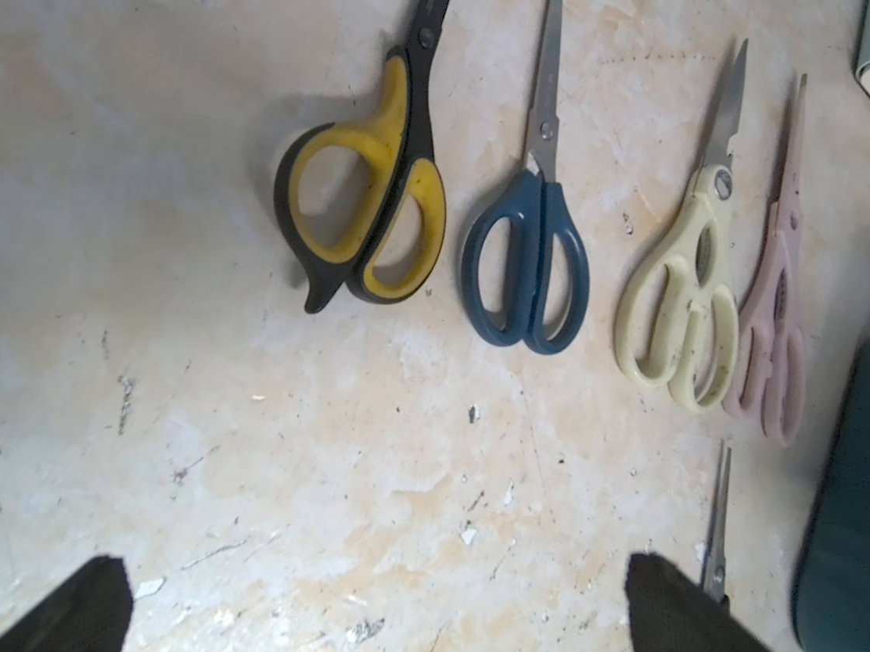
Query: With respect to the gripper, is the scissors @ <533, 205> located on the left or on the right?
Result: right
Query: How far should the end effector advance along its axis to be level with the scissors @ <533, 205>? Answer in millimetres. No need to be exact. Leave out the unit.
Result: 148
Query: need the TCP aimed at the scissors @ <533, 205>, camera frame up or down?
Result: up
